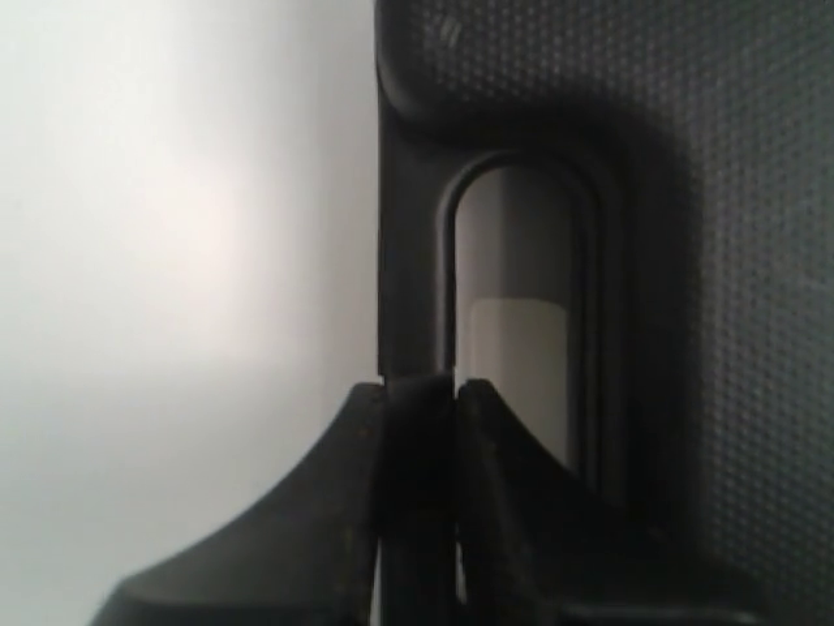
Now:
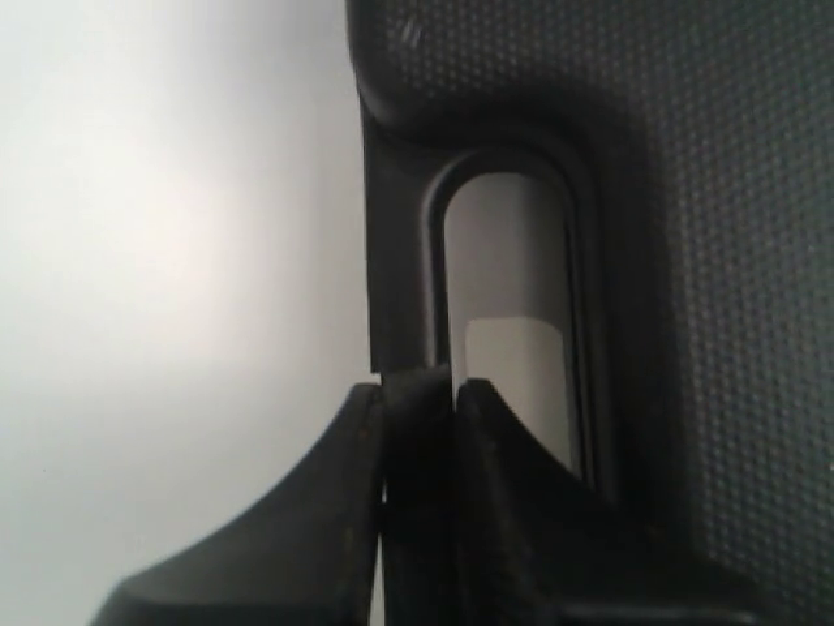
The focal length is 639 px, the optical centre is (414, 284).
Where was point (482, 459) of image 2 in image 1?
on the gripper
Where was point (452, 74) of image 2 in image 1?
moved
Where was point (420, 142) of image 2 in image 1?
moved
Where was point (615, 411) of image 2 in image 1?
moved
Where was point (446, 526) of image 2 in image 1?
moved
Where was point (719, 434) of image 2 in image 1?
moved
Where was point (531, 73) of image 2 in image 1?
moved
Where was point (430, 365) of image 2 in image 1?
moved
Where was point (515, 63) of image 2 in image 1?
moved
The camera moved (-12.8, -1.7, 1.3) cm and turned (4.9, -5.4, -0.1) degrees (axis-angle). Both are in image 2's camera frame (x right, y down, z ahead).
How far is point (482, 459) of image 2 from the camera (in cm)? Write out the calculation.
Same point in image 1: it moves with the camera, so can't triangulate
Depth ≈ 8.8 cm
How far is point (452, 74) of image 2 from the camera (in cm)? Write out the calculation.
Same point in image 1: it moved, so can't triangulate
Depth ≈ 10.2 cm
